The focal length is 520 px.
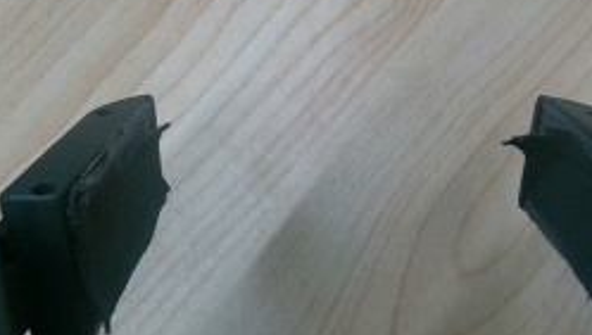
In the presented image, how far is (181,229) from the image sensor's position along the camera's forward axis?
134 millimetres

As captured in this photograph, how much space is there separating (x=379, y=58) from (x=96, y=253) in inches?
3.44

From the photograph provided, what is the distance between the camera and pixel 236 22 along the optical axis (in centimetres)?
14.9

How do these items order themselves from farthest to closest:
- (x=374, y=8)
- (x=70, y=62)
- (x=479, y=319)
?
(x=70, y=62)
(x=374, y=8)
(x=479, y=319)

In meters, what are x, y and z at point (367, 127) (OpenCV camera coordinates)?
(0.018, -0.010, 0.129)

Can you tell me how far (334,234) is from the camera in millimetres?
124

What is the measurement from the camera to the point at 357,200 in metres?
0.12

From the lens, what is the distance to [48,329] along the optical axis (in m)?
0.07

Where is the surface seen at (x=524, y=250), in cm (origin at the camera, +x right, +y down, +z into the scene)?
(5.0, 1.8, 11.2)

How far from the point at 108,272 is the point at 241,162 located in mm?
60

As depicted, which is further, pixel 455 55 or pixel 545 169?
pixel 455 55

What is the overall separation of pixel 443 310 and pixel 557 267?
0.03 m

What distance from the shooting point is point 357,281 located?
11.9 centimetres

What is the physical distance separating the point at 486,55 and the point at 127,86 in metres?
0.10

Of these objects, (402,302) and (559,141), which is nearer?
(559,141)

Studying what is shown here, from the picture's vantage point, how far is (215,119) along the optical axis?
0.462ft

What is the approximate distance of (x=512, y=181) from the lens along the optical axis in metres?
0.12

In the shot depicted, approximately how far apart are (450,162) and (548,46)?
38 mm

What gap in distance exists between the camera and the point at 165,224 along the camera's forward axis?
0.445 feet

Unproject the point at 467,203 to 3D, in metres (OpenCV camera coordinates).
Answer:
(0.039, 0.008, 0.118)

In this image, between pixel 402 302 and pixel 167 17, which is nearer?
pixel 402 302

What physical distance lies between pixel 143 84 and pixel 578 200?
116 mm

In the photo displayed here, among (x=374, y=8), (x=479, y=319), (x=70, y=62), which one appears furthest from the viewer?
(x=70, y=62)
